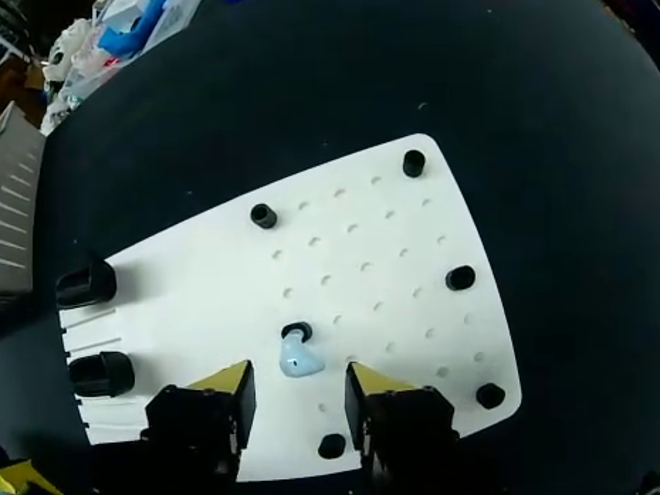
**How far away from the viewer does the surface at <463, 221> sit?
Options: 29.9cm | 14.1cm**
14.1cm

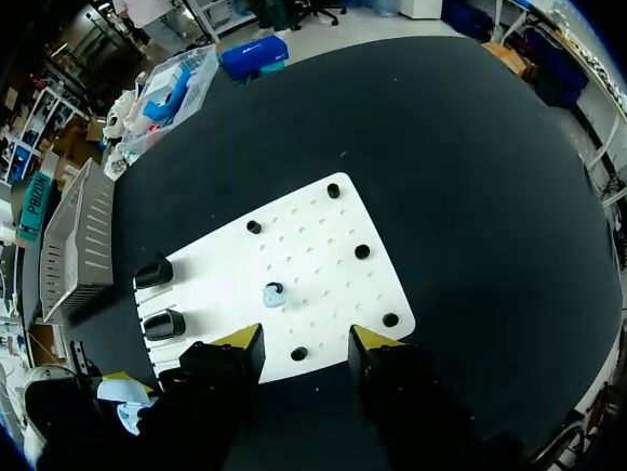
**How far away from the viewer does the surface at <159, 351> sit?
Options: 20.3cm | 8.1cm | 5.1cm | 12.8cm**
20.3cm

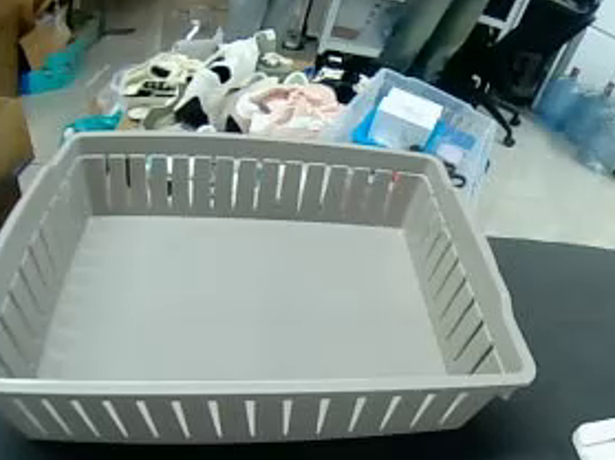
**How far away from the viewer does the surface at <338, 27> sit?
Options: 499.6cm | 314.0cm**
314.0cm

